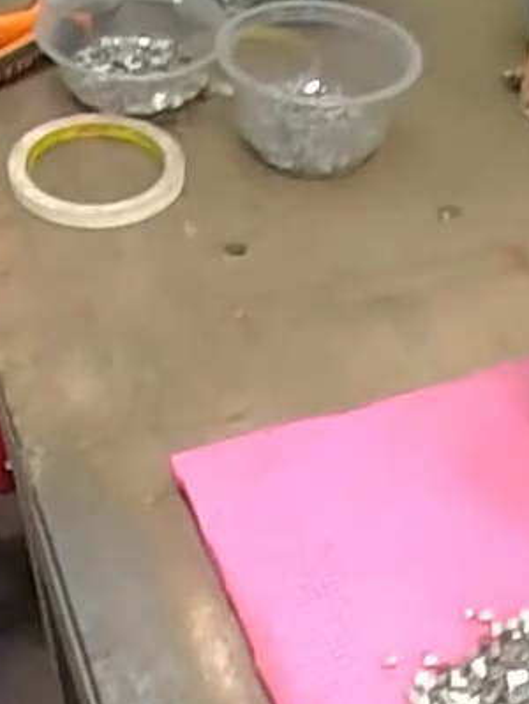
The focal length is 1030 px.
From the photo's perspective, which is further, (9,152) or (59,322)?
(9,152)

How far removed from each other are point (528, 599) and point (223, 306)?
217 millimetres

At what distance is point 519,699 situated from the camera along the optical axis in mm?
363

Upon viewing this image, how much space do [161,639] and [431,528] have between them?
0.388ft

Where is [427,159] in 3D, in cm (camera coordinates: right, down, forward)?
(9.9, -11.7, 62.5)

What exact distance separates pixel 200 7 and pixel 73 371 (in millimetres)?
290

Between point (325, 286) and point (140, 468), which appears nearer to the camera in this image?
point (140, 468)

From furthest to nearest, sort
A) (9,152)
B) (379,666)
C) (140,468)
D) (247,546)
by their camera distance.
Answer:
(9,152) → (140,468) → (247,546) → (379,666)

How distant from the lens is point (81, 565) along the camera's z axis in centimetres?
42.0

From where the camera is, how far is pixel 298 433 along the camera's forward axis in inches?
17.82

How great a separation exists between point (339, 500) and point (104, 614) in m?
0.106

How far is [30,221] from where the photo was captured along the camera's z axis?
56.7 centimetres

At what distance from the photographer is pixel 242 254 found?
556mm

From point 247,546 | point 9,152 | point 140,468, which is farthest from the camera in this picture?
point 9,152

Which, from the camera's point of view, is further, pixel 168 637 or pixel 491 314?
pixel 491 314

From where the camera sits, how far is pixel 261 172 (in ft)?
1.975

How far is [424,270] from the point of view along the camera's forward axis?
55.4cm

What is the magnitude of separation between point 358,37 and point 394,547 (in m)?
0.367

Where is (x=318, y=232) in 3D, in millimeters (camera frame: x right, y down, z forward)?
(29, -65, 560)

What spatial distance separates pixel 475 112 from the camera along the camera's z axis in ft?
2.162

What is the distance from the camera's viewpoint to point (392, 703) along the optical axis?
367 mm

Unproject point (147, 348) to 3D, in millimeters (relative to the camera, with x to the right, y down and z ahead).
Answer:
(-58, -2, 507)

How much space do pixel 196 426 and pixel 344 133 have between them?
0.769 ft
